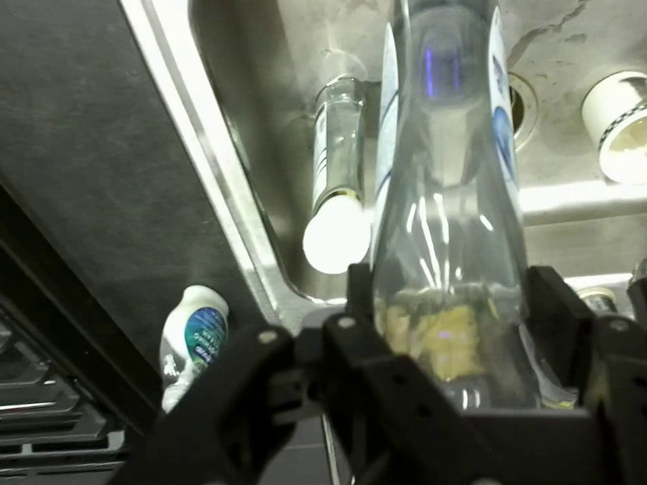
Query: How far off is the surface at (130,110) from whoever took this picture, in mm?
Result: 408 mm
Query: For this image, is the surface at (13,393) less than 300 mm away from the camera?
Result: nope
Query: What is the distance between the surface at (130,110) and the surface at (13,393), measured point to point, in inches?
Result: 13.6 in
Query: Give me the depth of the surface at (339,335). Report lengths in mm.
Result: 118 mm
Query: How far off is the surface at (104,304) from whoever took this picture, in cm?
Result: 58.5 cm
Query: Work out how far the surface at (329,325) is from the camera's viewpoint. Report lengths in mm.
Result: 123 mm
